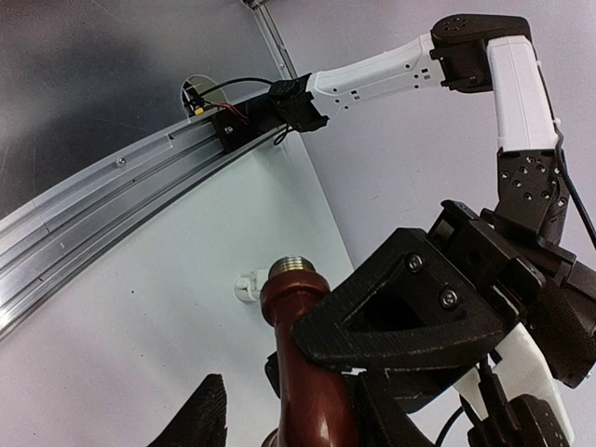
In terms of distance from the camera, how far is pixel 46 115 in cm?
27.3

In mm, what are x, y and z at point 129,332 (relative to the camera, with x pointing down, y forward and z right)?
(132, 344, -197)

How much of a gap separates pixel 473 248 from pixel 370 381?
0.264 feet

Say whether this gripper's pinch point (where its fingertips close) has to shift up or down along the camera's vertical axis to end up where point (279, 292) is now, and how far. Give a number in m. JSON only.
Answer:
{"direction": "up", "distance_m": 0.027}

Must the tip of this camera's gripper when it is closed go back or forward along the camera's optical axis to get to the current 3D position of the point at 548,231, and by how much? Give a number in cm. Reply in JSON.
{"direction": "forward", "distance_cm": 8.1}

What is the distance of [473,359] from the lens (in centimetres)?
10.1

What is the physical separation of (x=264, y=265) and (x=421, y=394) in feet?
1.508

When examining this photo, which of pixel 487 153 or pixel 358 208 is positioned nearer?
pixel 487 153

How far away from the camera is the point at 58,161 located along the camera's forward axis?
287mm

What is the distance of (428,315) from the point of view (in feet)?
0.365

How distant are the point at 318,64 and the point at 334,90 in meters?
0.269

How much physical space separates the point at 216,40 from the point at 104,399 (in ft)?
1.935

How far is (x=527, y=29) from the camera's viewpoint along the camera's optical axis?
24.0cm

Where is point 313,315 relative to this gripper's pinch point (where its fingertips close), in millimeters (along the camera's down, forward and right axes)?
(-23, 4, 5)

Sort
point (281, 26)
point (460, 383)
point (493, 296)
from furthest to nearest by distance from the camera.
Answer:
point (281, 26)
point (460, 383)
point (493, 296)

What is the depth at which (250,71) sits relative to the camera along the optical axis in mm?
583

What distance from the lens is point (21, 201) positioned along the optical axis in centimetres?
25.0

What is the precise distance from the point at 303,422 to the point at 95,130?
1.260ft

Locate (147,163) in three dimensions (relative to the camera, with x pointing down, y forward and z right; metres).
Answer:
(-0.080, 0.385, -0.187)

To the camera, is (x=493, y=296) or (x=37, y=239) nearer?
(x=493, y=296)

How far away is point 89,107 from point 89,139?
0.041 metres

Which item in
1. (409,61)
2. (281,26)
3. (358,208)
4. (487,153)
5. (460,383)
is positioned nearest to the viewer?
(460,383)

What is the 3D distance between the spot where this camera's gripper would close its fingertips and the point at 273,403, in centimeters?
52.2

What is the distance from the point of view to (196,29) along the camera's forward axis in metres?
0.473

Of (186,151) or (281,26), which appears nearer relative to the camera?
(186,151)

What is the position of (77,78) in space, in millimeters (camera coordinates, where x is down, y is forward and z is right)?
(-178, 305, -261)

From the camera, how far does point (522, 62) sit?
23.6 cm
